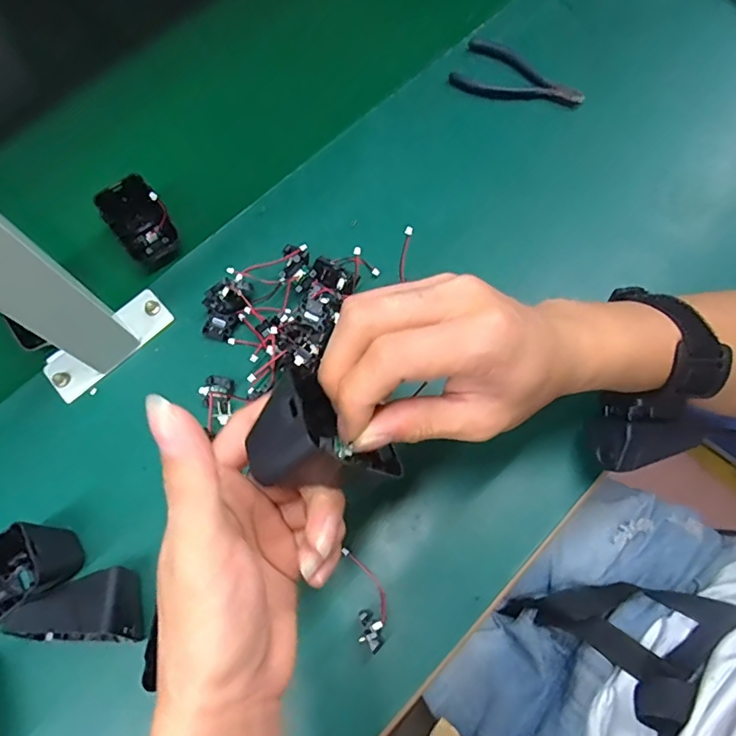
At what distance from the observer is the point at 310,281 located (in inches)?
15.35

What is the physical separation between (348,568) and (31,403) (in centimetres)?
27.7

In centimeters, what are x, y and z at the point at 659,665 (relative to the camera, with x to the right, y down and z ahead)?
(21.4, 21.8, 36.7)

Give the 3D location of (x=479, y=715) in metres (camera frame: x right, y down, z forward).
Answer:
(0.095, 0.298, 0.427)

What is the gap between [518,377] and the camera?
0.207 meters

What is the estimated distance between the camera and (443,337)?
19.3cm

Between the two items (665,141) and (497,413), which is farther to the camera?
(665,141)

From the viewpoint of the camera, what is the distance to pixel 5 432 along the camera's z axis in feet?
1.257

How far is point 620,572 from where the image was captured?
16.38 inches

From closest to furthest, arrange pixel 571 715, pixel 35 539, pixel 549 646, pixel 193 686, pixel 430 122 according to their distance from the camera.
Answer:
pixel 193 686, pixel 35 539, pixel 571 715, pixel 549 646, pixel 430 122

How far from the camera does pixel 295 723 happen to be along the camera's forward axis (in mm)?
297

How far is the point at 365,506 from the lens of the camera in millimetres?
345

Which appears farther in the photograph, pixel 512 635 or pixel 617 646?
pixel 512 635

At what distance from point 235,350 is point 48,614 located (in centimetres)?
20.6

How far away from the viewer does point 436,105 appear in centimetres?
47.1

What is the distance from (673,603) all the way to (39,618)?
455 millimetres

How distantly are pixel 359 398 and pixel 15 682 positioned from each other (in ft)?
1.092

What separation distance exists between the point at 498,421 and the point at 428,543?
0.148 m

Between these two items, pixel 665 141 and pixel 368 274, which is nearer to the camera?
pixel 368 274

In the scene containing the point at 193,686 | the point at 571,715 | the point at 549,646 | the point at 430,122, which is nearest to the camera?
the point at 193,686

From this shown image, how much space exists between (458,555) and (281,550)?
0.446ft

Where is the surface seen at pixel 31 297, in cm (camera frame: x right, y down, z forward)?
(-20.1, -4.2, 29.8)

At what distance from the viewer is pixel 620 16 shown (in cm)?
53.6
